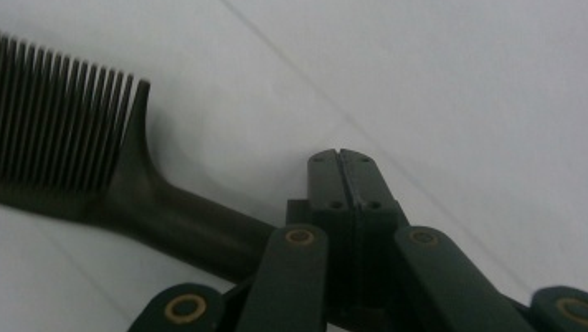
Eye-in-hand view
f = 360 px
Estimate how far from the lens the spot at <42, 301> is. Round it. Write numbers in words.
five inches
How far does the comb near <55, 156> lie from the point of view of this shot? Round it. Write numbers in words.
four inches
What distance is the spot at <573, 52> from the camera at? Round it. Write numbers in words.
four inches
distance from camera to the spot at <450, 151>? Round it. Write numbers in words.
four inches
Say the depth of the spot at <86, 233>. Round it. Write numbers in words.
five inches
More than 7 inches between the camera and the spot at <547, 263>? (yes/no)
no
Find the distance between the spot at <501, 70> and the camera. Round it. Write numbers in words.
four inches
